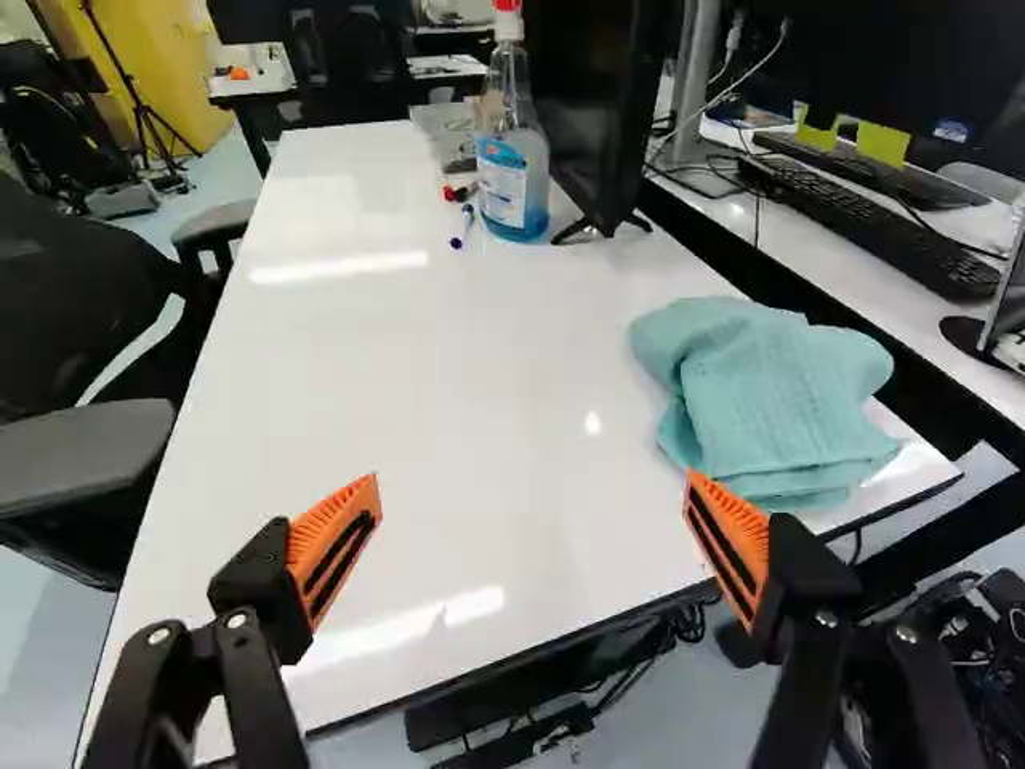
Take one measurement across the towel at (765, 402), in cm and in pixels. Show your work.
Actual size ≈ 16.5 cm
Edge pixels: (663, 412), (876, 392)
Apparent size = √((876 - 663)² + (412 - 392)²) = 214 px
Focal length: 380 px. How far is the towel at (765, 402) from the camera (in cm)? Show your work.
Depth = focal length × actual size / apparent size = 380 × 16.5 / 214 = 29.3 cm
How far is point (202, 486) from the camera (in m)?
0.28
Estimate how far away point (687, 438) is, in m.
0.30
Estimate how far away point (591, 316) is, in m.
0.43
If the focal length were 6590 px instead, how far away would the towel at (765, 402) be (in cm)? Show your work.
Depth = focal length × actual size / apparent size = 6590 × 16.5 / 214 = 508.1 cm
